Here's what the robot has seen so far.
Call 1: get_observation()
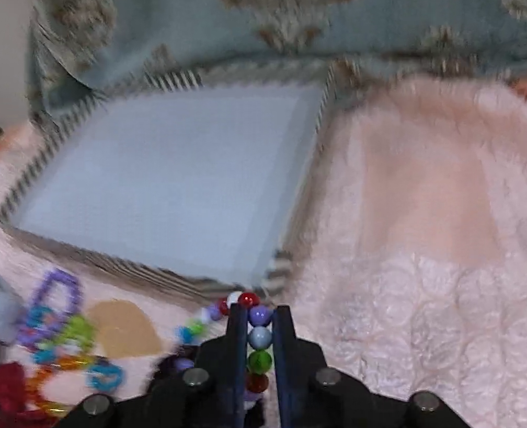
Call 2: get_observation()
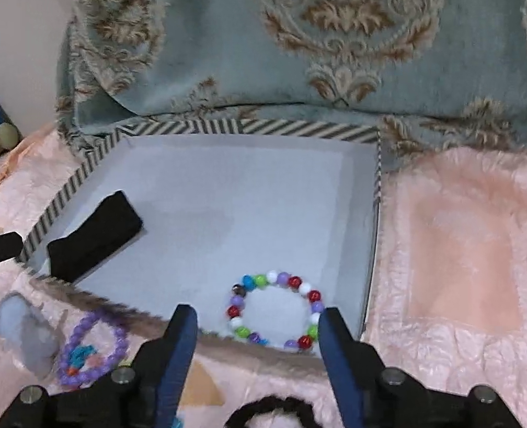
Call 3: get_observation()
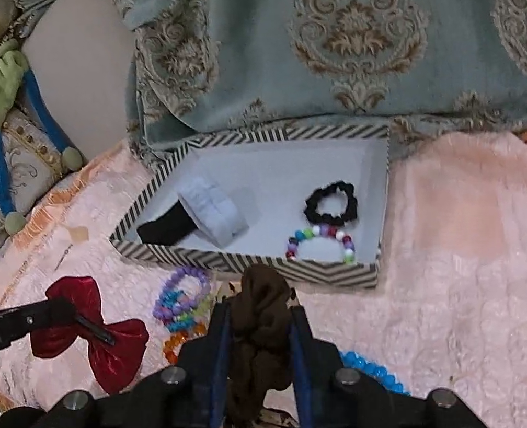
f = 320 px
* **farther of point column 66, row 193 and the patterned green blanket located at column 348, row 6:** point column 66, row 193
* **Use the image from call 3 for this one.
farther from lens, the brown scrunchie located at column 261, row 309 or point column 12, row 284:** point column 12, row 284
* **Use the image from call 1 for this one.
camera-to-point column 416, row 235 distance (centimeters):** 18.7
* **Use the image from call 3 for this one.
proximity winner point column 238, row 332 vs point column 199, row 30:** point column 238, row 332
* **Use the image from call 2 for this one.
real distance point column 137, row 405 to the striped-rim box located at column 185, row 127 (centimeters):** 34.3
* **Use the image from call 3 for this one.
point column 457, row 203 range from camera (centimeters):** 30.2
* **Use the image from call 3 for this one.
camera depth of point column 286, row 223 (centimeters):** 35.9
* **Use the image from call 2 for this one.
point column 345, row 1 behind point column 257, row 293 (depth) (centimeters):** 5.8
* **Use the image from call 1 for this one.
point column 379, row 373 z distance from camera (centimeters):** 14.1
